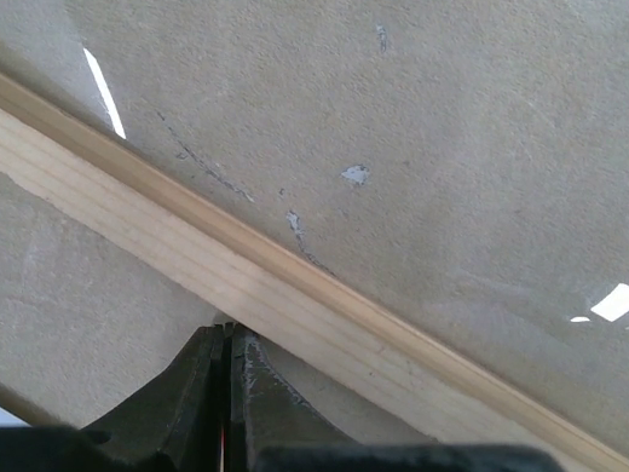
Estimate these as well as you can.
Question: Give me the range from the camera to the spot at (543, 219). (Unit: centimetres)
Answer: 15.0 centimetres

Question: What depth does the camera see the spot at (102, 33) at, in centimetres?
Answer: 13.7 centimetres

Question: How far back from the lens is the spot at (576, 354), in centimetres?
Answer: 15.5 centimetres

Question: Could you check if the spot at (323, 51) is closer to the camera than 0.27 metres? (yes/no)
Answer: Yes

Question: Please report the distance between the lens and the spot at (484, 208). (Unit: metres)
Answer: 0.148 metres

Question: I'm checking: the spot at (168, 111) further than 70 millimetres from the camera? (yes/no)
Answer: Yes

